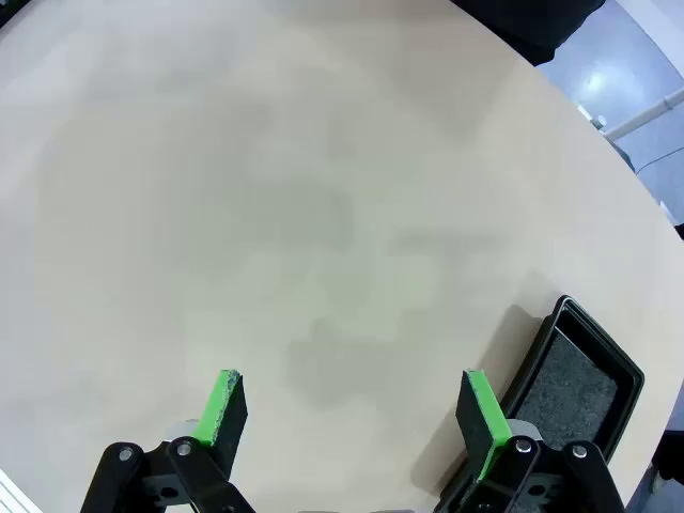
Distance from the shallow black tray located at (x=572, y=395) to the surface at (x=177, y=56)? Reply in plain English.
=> Estimated: 41.7 cm.
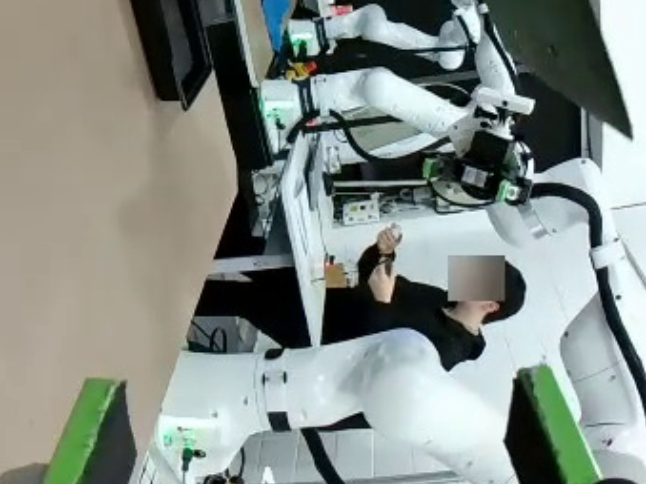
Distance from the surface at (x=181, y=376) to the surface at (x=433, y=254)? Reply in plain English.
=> Estimated: 376.8 cm.
